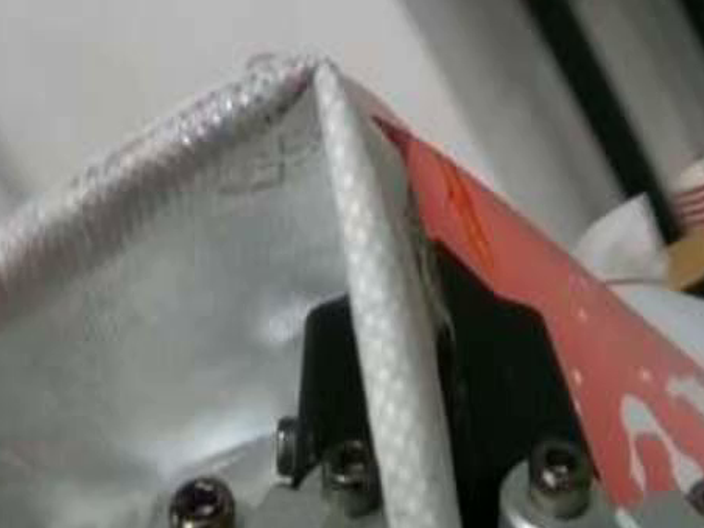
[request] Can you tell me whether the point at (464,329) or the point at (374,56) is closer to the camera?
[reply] The point at (464,329), I think.
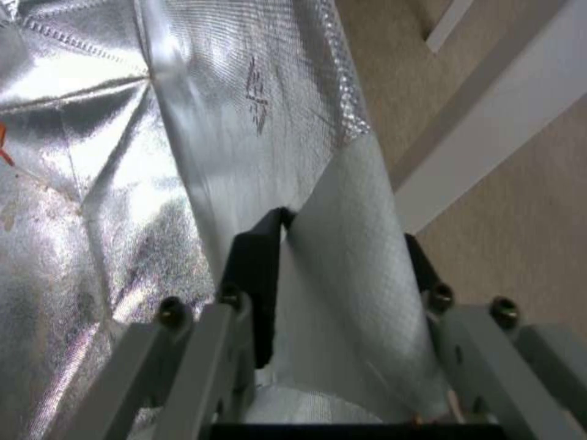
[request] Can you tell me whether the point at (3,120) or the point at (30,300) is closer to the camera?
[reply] The point at (30,300), I think.
